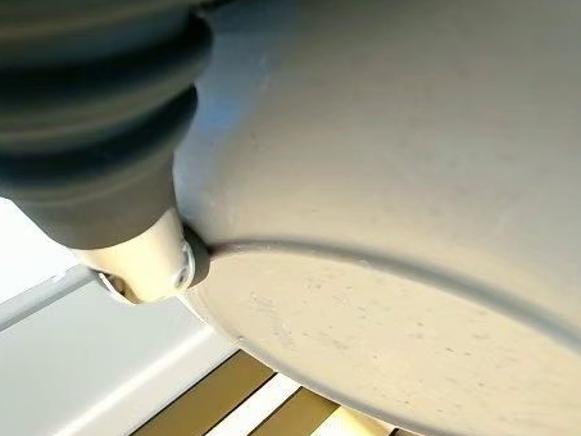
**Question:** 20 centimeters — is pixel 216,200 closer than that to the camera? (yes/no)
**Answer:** Yes

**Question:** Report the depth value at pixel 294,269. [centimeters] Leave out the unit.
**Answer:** 10.5

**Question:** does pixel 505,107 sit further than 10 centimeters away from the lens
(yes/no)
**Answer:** No

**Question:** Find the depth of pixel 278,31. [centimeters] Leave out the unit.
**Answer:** 7.9

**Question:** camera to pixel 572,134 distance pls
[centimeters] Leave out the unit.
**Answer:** 6.9

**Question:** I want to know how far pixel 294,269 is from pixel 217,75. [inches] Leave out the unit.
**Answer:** 2.0

